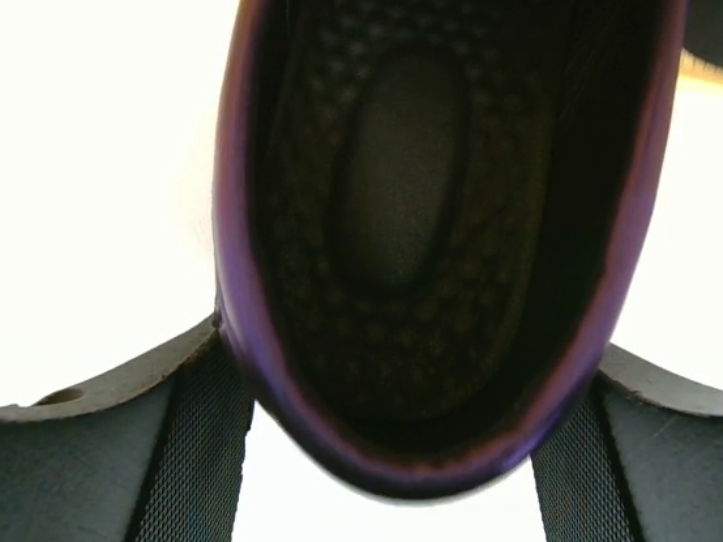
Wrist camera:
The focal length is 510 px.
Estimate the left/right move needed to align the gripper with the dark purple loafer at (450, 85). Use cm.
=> right by 1.7
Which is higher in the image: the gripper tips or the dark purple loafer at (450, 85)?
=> the dark purple loafer at (450, 85)
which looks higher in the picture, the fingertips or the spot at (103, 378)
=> the fingertips
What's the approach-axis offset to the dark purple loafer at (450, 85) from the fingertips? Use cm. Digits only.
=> 3.3
